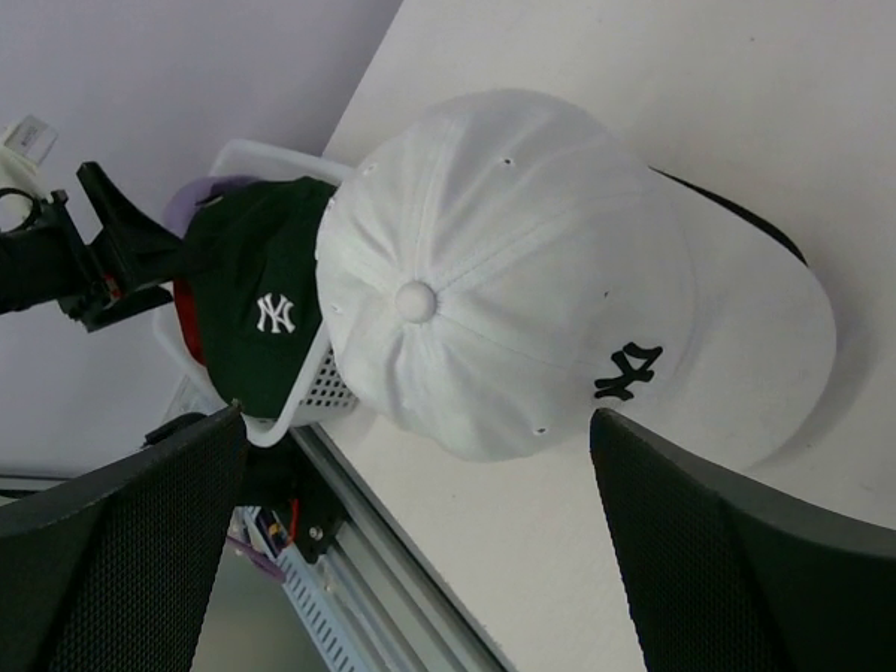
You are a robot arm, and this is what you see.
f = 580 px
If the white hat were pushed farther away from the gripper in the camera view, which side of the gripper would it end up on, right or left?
right

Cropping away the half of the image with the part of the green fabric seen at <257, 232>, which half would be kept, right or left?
right

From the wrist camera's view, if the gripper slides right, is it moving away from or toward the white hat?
toward

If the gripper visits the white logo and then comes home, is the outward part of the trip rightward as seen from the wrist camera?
no

